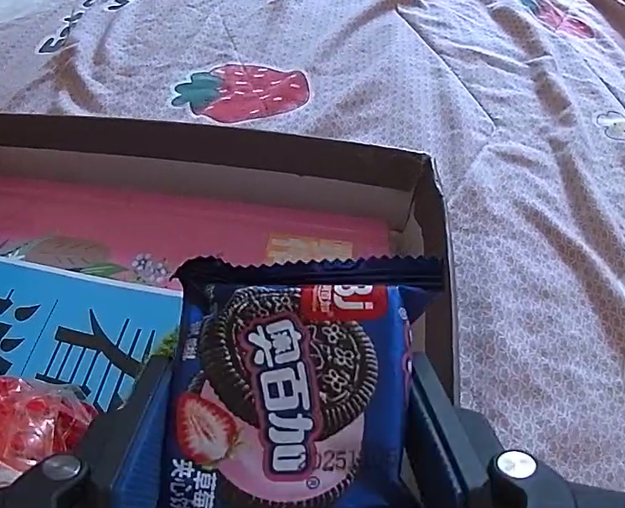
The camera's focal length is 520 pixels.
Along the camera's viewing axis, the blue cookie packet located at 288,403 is 0.101 m out.
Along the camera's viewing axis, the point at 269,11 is 0.325 m out.
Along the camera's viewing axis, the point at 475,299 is 0.185 m out.
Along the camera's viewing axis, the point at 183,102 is 0.261 m out.
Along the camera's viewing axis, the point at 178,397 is 0.103 m out.
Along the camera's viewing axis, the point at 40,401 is 0.105 m out.
